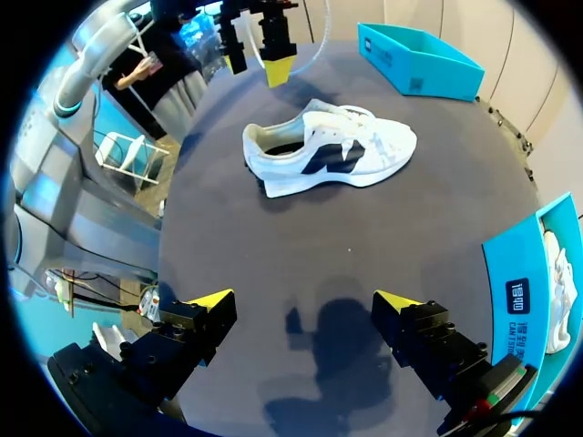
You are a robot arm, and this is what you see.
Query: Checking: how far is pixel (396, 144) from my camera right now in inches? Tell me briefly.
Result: Approximately 10.1 inches.
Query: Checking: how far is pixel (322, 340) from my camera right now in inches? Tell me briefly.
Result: Approximately 9.3 inches.
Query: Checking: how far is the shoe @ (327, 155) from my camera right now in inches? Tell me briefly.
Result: Approximately 10.0 inches.
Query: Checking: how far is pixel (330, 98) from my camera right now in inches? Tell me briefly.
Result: Approximately 15.9 inches.
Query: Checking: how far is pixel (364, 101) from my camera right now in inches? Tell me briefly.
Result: Approximately 15.0 inches.
